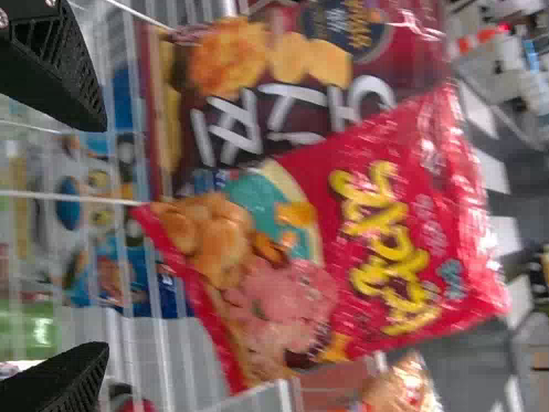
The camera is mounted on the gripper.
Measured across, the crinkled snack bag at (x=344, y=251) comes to 15.9cm.
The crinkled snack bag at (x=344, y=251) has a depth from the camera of 30.2cm.
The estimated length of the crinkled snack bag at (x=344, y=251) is 22.8cm.
